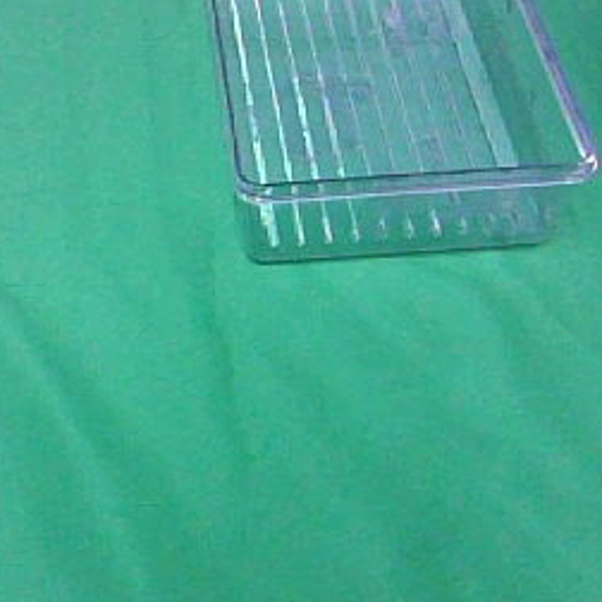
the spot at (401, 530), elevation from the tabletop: 0.0 centimeters
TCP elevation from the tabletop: 24.5 centimeters
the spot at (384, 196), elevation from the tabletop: 3.7 centimeters
